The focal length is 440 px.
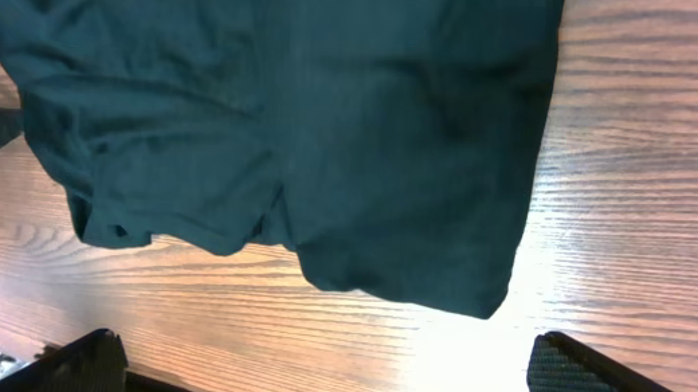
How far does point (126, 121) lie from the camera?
0.28 metres

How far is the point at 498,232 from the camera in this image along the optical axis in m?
0.22

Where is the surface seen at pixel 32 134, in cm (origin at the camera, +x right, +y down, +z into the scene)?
(-25.3, -4.9, 33.3)

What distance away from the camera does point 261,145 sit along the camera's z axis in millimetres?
254

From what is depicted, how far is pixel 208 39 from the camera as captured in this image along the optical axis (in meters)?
0.24

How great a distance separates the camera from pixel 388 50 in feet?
0.66

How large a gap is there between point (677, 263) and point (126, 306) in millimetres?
455

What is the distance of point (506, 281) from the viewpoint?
234 mm

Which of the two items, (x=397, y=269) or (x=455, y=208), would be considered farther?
(x=397, y=269)

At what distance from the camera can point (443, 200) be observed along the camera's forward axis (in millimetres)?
221

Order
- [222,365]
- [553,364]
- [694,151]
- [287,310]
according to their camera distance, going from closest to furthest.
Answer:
[553,364] → [694,151] → [287,310] → [222,365]

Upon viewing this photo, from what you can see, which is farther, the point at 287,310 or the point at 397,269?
the point at 287,310

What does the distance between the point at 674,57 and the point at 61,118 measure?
1.196ft

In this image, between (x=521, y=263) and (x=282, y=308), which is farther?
(x=282, y=308)

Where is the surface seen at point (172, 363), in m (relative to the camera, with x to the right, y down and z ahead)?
(-0.191, 0.181, 0.459)

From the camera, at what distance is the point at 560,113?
20.5 centimetres

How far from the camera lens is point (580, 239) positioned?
0.759ft

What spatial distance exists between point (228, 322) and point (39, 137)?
0.714 ft

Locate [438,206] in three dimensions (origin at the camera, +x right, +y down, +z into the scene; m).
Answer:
(0.045, 0.005, 0.223)

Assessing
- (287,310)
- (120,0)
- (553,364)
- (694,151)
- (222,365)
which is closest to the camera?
(553,364)

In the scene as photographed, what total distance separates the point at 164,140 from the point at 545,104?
22.0cm

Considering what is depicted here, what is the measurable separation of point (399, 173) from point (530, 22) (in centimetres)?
8.8

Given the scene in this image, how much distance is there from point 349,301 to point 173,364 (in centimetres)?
26.1
